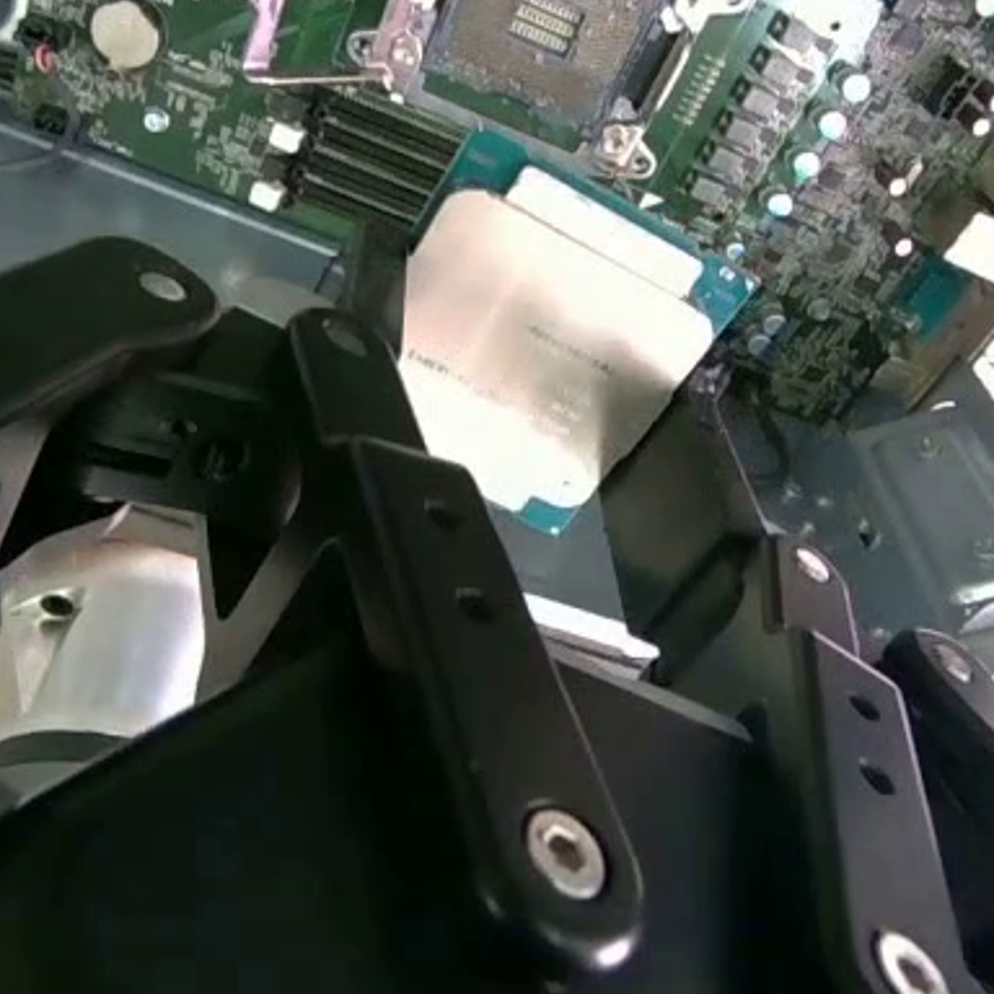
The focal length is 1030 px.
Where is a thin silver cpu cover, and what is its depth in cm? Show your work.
Pixel: (544, 355)
Endpoints: (416, 251), (648, 425)
Size in the image = √((648 - 416)² + (425 - 251)²) = 290 px
Real size ≈ 4.2 cm
Depth = focal length × real size / size in the image = 1030 × 4.2 / 290 = 14.9 cm
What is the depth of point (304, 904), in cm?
6.1
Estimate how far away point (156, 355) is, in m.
0.10
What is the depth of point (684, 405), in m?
0.15
